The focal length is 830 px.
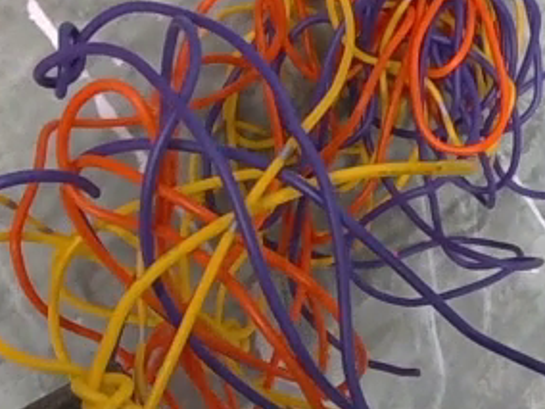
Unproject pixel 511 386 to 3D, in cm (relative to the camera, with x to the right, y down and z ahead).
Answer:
(6.7, 5.1, 22.2)

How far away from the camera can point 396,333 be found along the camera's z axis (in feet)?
0.698

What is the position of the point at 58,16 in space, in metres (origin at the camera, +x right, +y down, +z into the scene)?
(-0.045, -0.040, 0.191)

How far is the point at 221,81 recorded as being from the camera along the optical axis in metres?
0.199

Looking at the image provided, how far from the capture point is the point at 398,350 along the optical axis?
0.213 metres

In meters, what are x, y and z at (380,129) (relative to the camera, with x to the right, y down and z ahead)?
(0.027, -0.018, 0.203)

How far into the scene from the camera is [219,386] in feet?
0.621

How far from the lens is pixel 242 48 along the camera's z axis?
0.597 feet

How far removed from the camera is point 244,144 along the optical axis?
0.198 m

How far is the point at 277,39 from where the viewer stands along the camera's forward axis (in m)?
0.197

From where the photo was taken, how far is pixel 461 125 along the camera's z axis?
20.8 centimetres

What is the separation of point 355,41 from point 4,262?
0.092 metres

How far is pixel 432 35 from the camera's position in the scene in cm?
20.3
